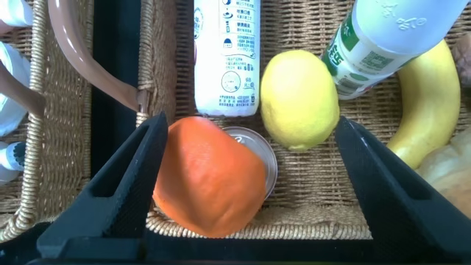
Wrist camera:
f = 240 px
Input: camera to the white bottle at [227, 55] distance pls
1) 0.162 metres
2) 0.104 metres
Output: 1
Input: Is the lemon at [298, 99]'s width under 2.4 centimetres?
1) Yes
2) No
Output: 2
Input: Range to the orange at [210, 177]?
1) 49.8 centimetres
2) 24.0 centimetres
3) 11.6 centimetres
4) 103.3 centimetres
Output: 3
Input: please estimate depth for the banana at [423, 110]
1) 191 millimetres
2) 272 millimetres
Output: 1
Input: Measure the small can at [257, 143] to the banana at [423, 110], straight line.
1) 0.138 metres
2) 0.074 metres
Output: 1
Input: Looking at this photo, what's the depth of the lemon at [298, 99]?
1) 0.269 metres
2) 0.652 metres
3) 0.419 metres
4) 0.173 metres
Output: 4
